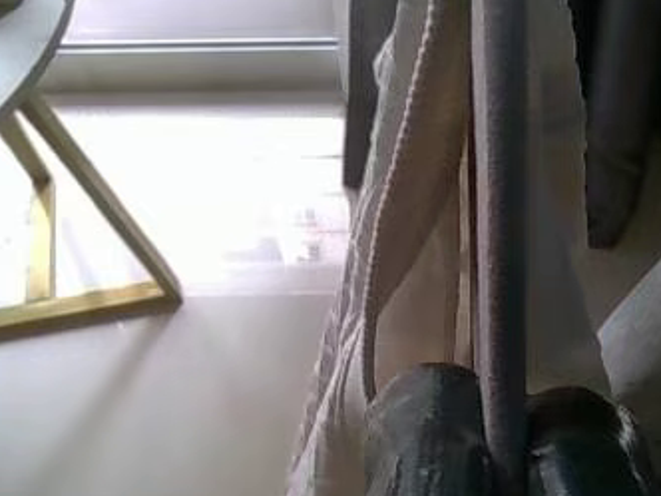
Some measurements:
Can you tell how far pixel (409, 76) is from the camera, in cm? 13.1 centimeters from the camera.
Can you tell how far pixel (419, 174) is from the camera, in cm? 11.9 centimeters from the camera.
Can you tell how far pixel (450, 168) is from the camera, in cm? 11.8 centimeters from the camera.
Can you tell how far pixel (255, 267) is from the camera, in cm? 105.4 centimeters from the camera.
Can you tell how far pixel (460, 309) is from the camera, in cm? 12.6 centimeters from the camera.
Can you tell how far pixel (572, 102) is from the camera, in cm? 13.2 centimeters from the camera.
